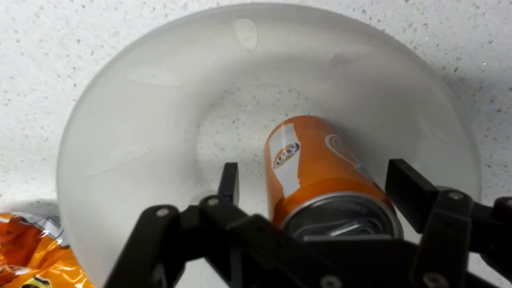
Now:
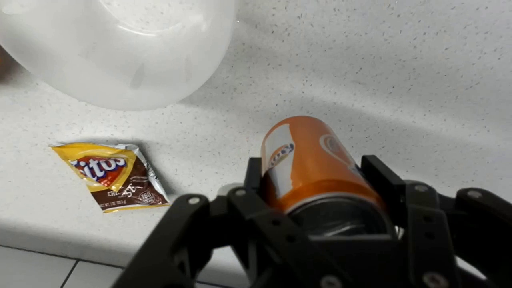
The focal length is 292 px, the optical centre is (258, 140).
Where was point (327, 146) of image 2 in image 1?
moved
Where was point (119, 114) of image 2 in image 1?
out of view
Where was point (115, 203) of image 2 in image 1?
out of view
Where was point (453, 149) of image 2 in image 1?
out of view
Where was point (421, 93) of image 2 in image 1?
out of view
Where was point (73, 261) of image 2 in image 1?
out of view
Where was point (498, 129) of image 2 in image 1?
out of view
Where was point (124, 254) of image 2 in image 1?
out of view
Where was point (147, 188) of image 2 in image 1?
out of view
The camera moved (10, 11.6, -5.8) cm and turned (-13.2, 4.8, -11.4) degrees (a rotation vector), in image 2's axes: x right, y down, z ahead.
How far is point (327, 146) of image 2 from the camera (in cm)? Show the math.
Same point in image 1: it moved, so can't triangulate
Depth by eye ≈ 15.7 cm
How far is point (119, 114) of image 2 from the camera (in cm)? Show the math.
Same point in image 1: out of view, so can't triangulate
Depth by eye ≈ 36.7 cm
